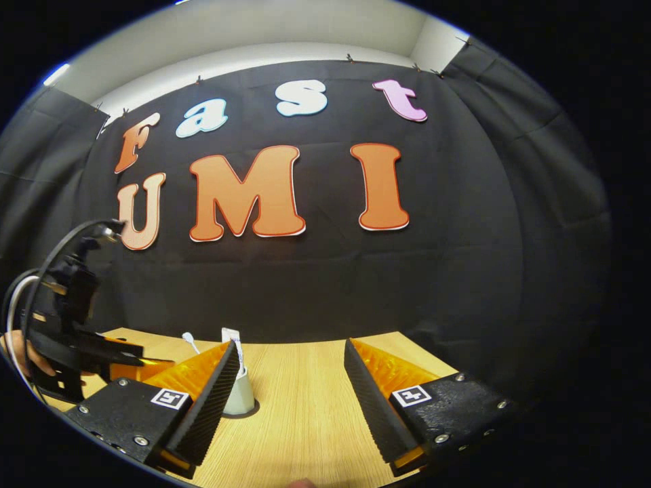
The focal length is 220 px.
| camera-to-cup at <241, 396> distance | 9.5 inches |
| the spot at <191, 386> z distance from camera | 2.7 inches |
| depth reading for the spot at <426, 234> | 23.2 inches |
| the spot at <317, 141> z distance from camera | 23.8 inches |
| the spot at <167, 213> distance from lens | 23.1 inches |
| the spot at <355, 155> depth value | 23.6 inches |
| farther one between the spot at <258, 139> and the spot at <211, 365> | the spot at <258, 139> |
